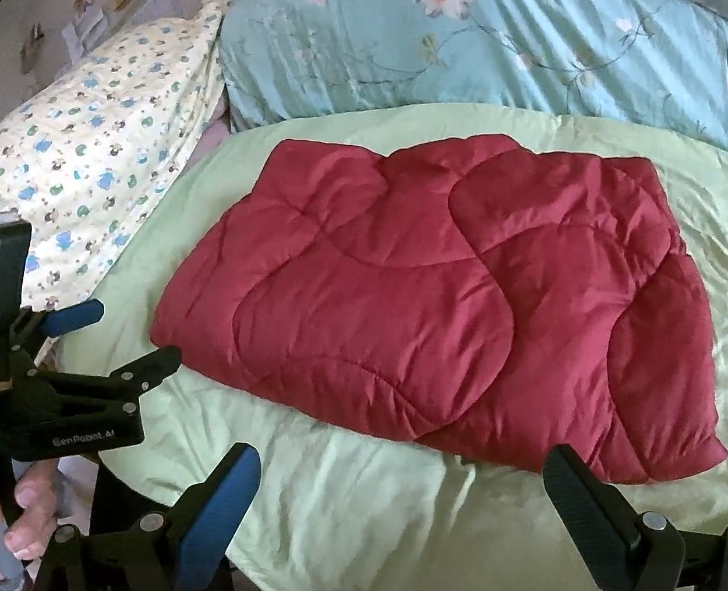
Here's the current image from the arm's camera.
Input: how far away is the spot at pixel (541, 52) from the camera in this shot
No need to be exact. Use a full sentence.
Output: The depth of the spot at pixel (541, 52) is 428 mm.
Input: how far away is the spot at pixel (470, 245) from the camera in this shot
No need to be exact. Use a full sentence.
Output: The depth of the spot at pixel (470, 245) is 246 mm.
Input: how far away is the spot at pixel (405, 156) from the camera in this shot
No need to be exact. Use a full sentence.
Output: The depth of the spot at pixel (405, 156) is 357 mm.
